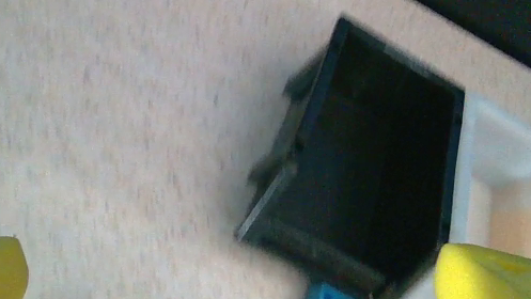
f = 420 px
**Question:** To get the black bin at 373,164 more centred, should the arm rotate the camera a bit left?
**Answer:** no

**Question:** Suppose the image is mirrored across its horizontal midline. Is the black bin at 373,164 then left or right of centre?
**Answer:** right

